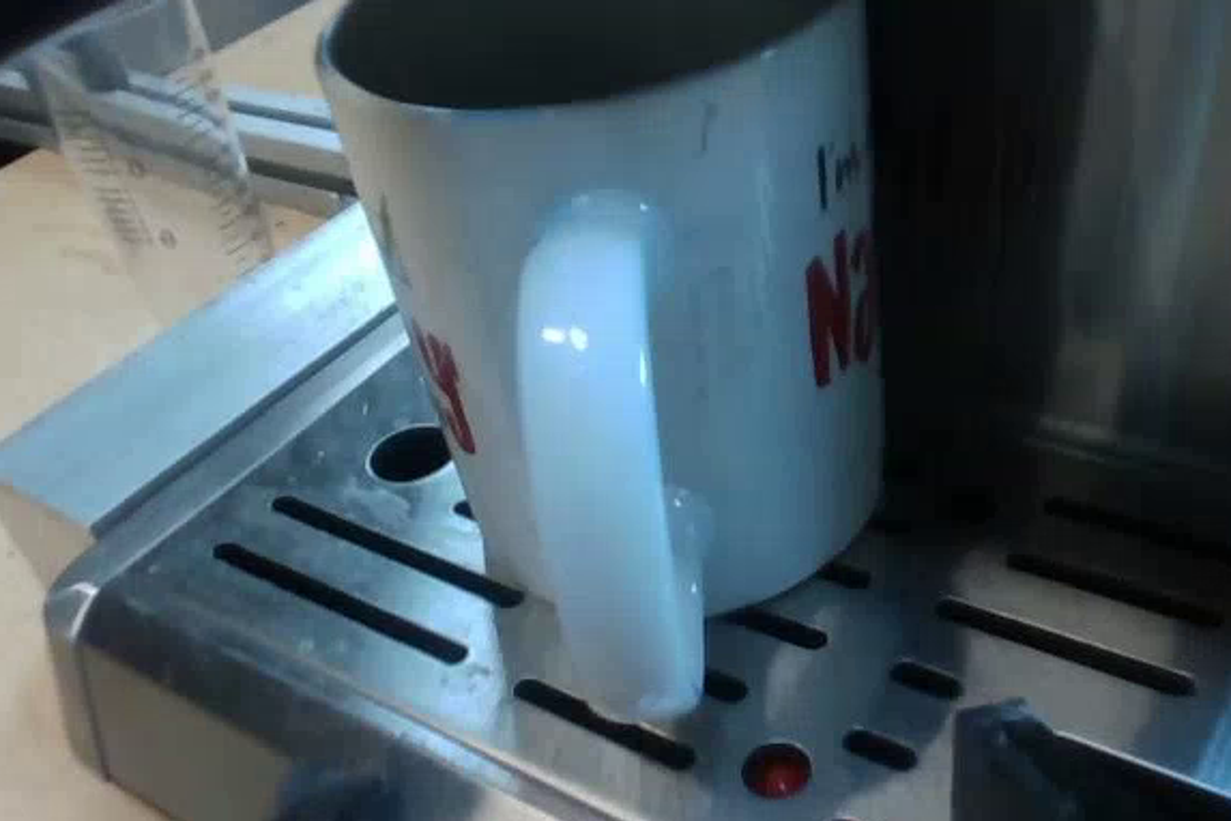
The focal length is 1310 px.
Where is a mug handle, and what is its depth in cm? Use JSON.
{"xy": [606, 493], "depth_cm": 15.4}
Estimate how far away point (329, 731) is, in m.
0.23
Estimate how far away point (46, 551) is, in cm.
31.1
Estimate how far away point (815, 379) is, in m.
0.21
